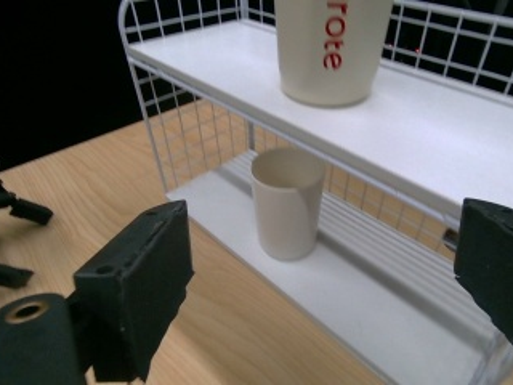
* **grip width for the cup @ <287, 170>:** 6.3 centimeters
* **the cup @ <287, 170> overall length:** 11.5 centimeters
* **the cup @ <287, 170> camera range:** 36.6 centimeters
